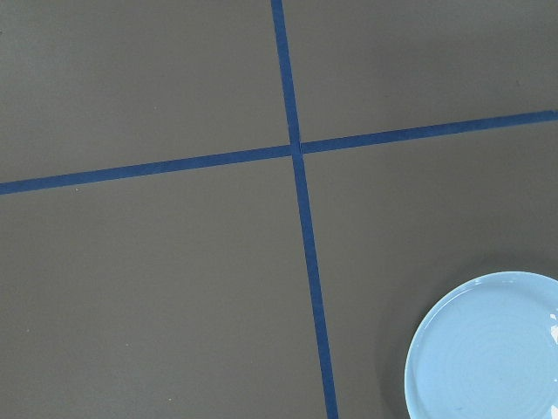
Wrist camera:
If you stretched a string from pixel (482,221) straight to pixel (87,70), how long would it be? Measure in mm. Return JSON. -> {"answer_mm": 384}
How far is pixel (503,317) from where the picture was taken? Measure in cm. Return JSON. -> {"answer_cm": 36.9}
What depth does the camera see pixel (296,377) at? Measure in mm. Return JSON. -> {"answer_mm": 370}
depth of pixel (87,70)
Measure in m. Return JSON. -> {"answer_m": 0.371}
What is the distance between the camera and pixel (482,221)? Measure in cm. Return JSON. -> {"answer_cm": 37.3}
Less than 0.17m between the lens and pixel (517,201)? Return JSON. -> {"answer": false}
